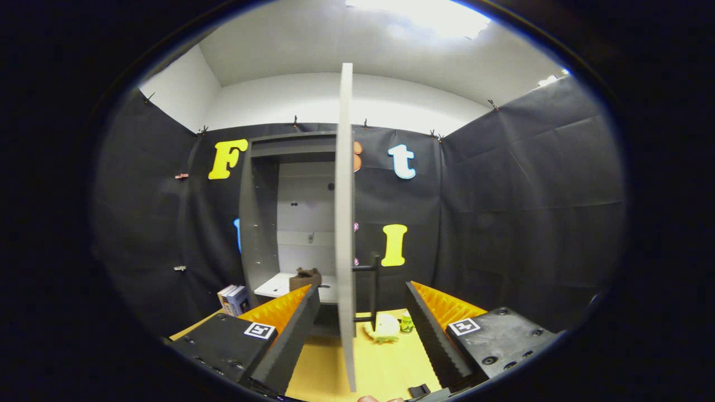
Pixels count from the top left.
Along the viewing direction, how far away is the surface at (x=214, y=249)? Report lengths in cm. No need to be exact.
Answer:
Approximately 87 cm
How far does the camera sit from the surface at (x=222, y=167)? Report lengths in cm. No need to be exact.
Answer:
Approximately 94 cm
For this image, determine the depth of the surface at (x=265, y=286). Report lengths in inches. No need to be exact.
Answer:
Approximately 22 in
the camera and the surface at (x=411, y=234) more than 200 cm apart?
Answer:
No
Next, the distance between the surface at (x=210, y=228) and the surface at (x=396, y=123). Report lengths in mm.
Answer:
Approximately 1611 mm
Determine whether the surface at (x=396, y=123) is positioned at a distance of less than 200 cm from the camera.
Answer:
Yes
